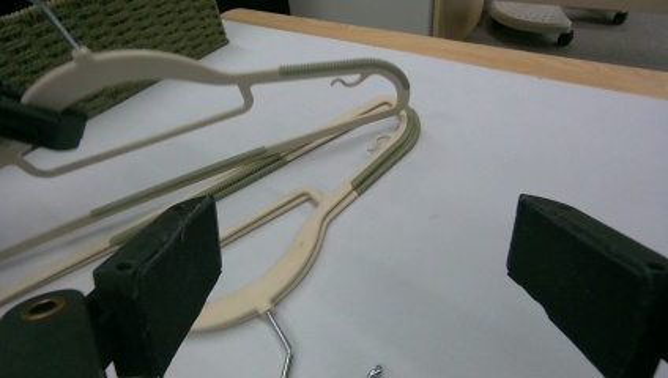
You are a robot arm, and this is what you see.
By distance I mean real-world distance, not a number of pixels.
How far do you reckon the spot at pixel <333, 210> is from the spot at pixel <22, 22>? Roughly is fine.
roughly 357 mm
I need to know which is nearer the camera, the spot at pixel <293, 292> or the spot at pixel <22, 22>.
the spot at pixel <293, 292>
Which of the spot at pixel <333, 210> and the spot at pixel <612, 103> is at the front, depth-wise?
the spot at pixel <333, 210>
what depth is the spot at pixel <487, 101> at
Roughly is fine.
roughly 328 mm
